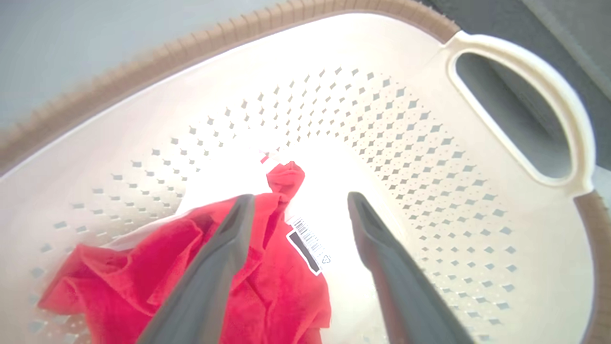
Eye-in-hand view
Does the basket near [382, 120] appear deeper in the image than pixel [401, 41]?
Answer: yes
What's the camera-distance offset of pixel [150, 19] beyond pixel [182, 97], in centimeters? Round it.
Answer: 16 centimetres
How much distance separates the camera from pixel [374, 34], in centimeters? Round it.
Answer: 17 centimetres
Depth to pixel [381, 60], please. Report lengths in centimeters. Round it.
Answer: 18 centimetres
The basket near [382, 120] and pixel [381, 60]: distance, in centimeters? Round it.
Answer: 5 centimetres
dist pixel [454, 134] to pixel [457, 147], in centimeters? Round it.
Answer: 1 centimetre
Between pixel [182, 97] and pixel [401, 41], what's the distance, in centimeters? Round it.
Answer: 16 centimetres
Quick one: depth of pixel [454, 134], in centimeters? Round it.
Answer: 17 centimetres
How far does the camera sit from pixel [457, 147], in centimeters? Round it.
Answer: 17 centimetres
